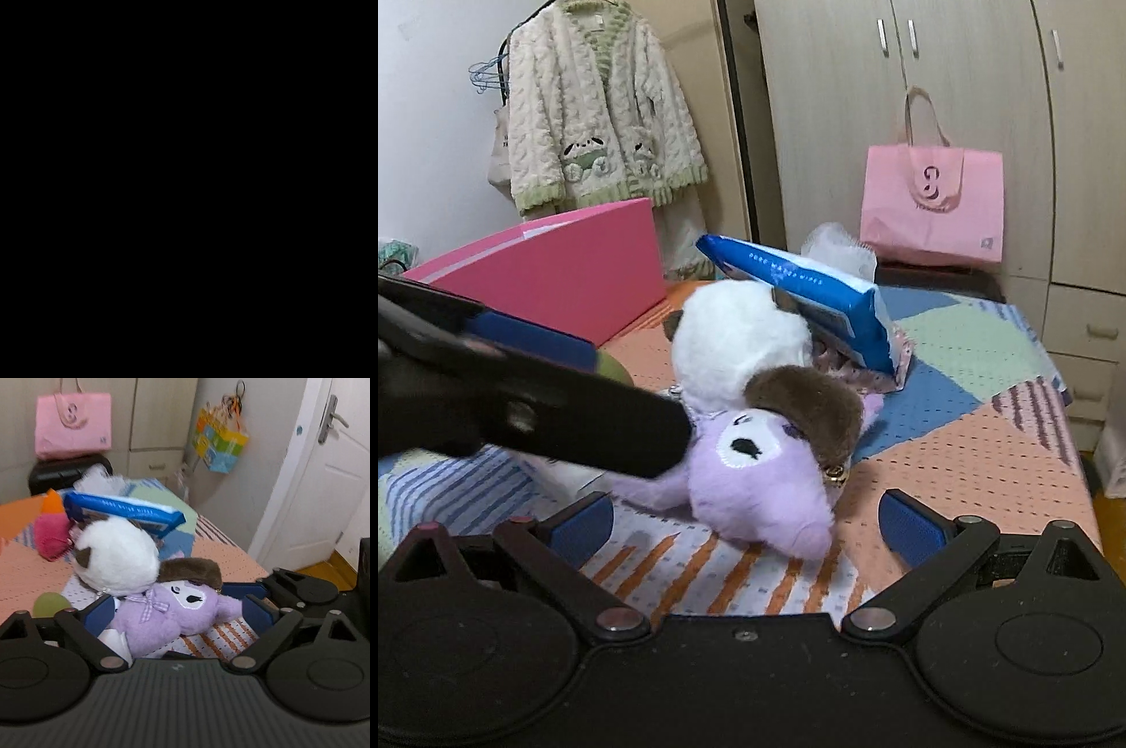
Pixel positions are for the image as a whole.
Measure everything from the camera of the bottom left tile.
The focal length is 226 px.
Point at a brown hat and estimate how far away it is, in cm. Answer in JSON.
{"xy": [189, 570], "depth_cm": 20.1}
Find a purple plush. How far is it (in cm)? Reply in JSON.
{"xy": [174, 612], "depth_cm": 18.2}
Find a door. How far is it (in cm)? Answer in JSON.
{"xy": [340, 479], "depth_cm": 89.8}
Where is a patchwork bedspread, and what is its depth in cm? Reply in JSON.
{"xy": [23, 575], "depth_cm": 21.3}
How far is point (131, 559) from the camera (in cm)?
18.9
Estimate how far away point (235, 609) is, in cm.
18.6
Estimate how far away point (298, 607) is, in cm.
16.0
